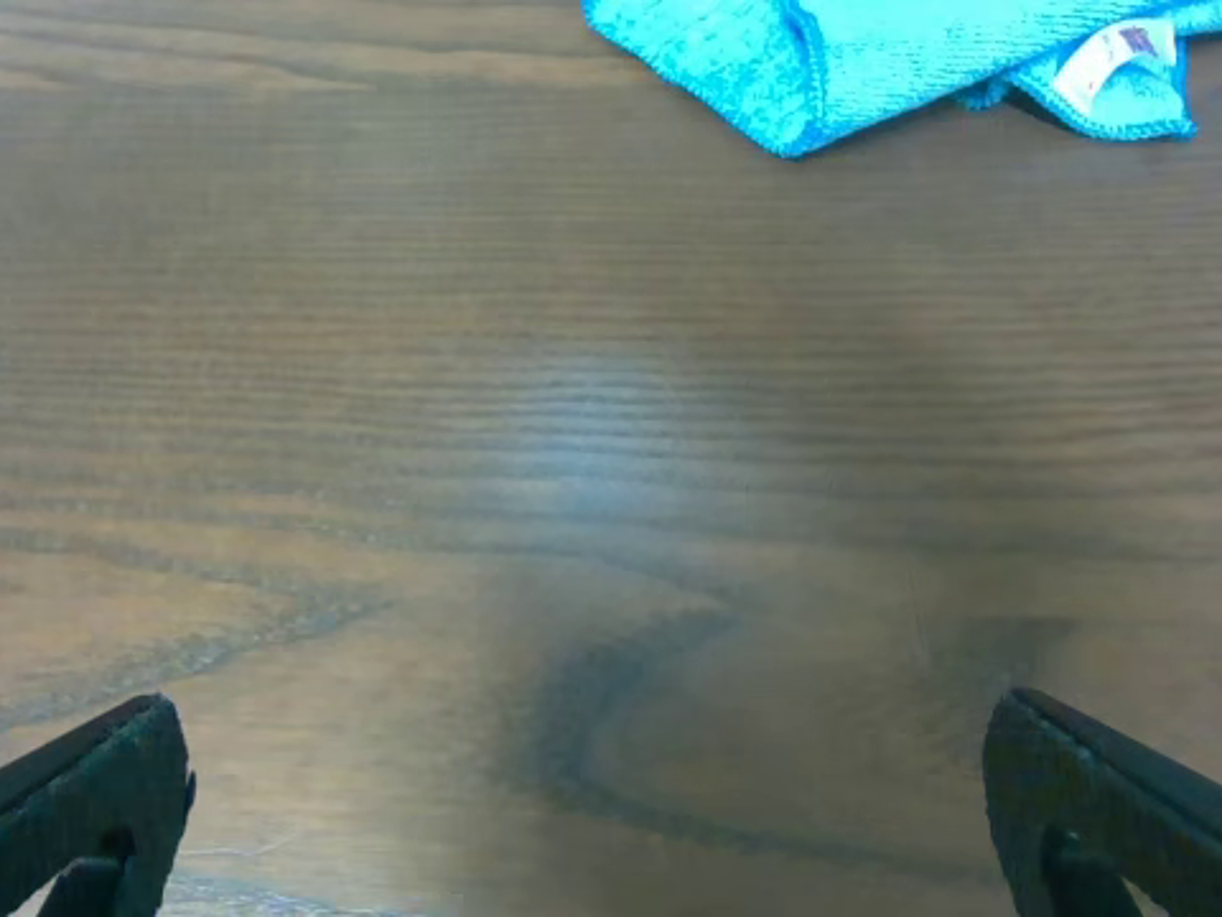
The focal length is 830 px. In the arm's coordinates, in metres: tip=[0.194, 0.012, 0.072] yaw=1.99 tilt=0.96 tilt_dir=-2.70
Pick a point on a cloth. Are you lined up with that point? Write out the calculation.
Cloth: pixel (810, 67)
Spot straight below the gripper: (581, 836)
Error right in the image ≈ 0.070 m
Error up in the image ≈ 0.216 m
Image right, in the arm's axes = (cos(yaw), sin(yaw)) = (cos(1.99), sin(1.99)) = (-0.407, 0.913)
Image up, in the arm's axes = (-sin(yaw), cos(yaw)) = (-0.913, -0.407)
Move = error right × image right + error up × image up = 0.070 × (-0.407, 0.913) + 0.216 × (-0.913, -0.407) = (-0.226, -0.024) m
New position = tip + move = (0.194, 0.012) + (-0.226, -0.024) = (-0.032, -0.012) m
Distance to move = √((-0.226)² + (-0.024)²) = 0.227 m
Lined up (within 0.02 m)? 0.227 ≥ 0.02, so no
